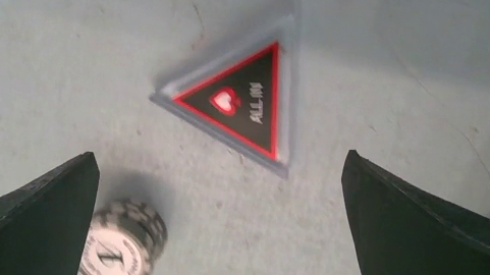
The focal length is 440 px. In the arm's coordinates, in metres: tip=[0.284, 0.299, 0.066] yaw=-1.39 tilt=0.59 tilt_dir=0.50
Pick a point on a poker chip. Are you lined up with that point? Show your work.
Poker chip: pixel (127, 235)
Going straight down, the gripper lands at: (241, 119)
Offset right in the image: about -0.049 m
Offset up in the image: about -0.054 m
Image right, in the arm's axes = (cos(yaw), sin(yaw)) = (cos(-1.39), sin(-1.39)) = (0.180, -0.984)
Image up, in the arm's axes = (-sin(yaw), cos(yaw)) = (0.984, 0.180)
Move = offset right * image right + offset up * image up = -0.049 * (0.180, -0.984) + (-0.054) * (0.984, 0.180) = (-0.062, 0.038) m
New position = tip + move = (0.284, 0.299) + (-0.062, 0.038) = (0.222, 0.337) m
Length of the move = sqrt((-0.062)^2 + 0.038^2) = 0.073 m
Lined up (within 0.02 m)? 0.073 >= 0.02, so no
